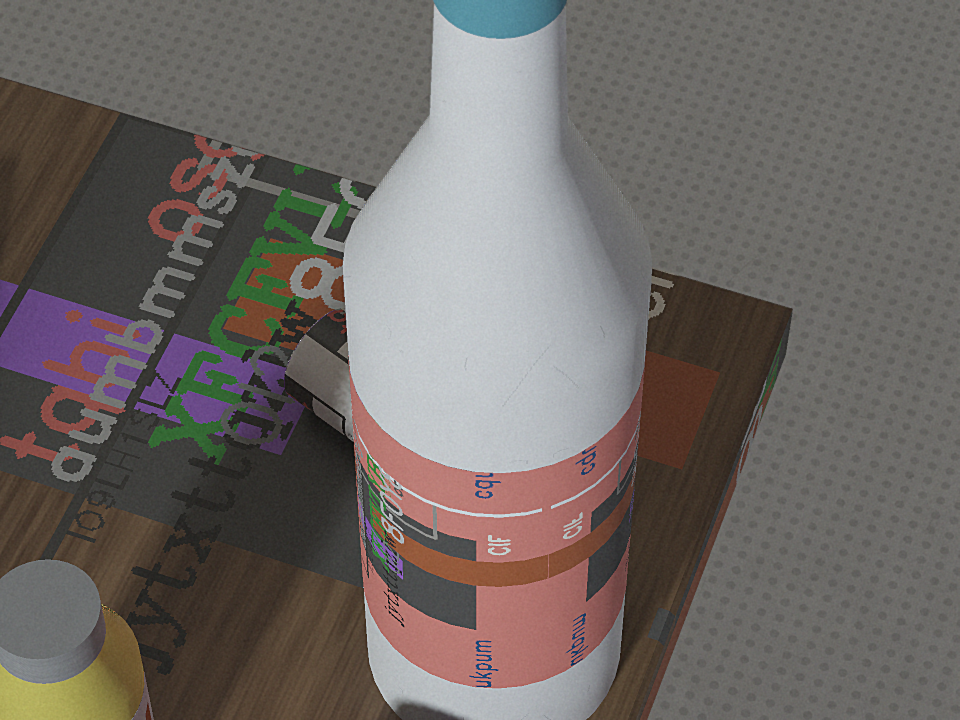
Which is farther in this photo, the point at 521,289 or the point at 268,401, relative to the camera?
the point at 268,401

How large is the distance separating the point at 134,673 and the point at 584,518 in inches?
5.10

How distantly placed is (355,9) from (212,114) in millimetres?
125

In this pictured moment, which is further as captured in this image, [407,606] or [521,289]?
[407,606]

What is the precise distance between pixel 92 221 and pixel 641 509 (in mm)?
212

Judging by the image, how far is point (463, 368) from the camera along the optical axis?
2.154 feet

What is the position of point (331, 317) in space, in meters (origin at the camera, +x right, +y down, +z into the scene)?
(-0.046, -0.013, 0.862)

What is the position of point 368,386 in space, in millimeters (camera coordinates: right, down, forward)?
(-28, 7, 688)

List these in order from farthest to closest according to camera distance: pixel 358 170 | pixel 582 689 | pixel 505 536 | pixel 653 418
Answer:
1. pixel 358 170
2. pixel 653 418
3. pixel 582 689
4. pixel 505 536

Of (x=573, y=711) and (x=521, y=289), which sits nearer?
(x=521, y=289)

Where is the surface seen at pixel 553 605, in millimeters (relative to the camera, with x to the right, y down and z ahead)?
(20, 66, 747)

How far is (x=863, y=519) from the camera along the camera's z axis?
61.90 inches

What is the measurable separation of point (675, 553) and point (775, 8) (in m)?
1.001

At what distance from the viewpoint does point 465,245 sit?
640 mm

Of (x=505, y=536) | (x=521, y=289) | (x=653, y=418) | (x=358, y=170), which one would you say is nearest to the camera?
(x=521, y=289)

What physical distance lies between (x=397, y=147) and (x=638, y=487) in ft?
2.920

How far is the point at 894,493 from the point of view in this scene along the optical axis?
5.192ft

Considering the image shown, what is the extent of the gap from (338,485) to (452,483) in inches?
6.85

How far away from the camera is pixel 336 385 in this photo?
33.55 inches

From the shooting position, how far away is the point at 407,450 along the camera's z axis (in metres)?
0.693

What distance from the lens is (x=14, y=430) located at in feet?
2.875

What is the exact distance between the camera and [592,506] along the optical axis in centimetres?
71.7

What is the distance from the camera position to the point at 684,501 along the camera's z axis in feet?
2.825
